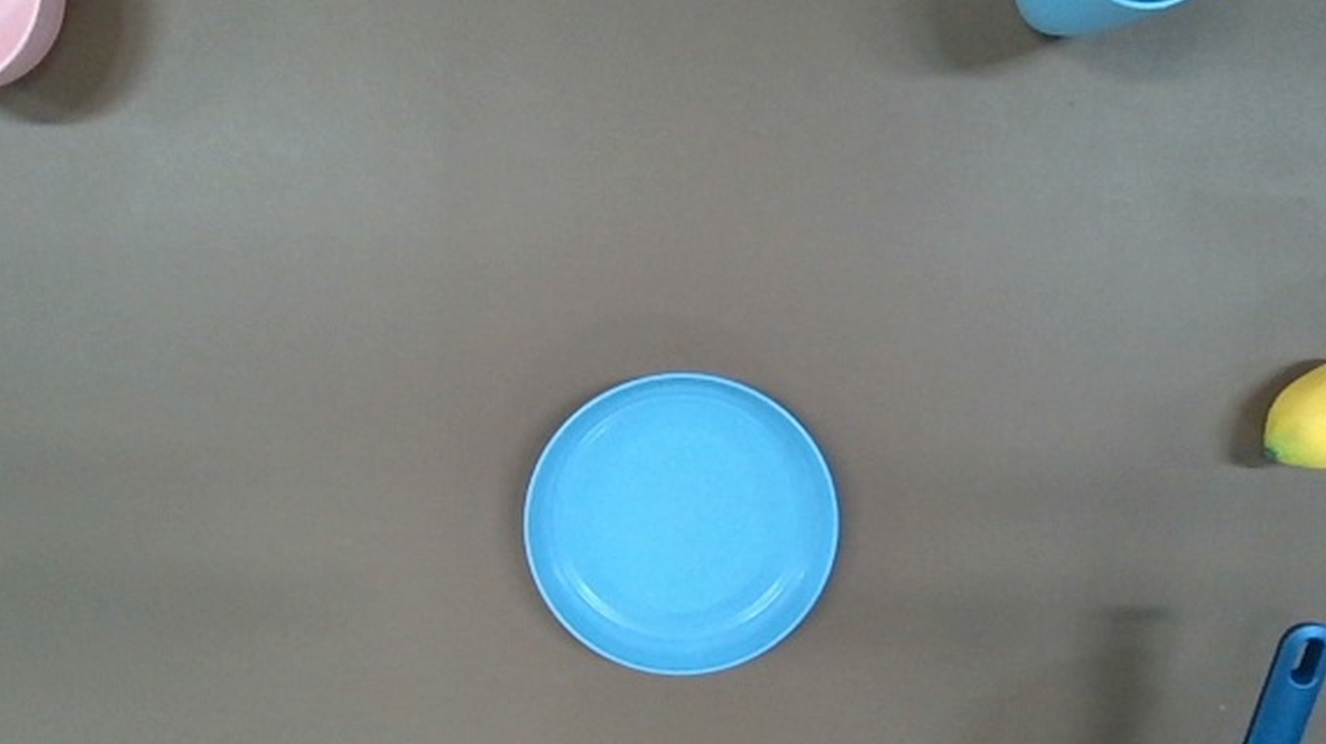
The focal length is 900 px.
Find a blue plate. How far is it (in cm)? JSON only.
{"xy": [680, 511], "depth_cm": 58.3}
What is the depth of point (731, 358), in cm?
57.2
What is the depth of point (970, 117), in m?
0.540
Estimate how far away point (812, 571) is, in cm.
58.4
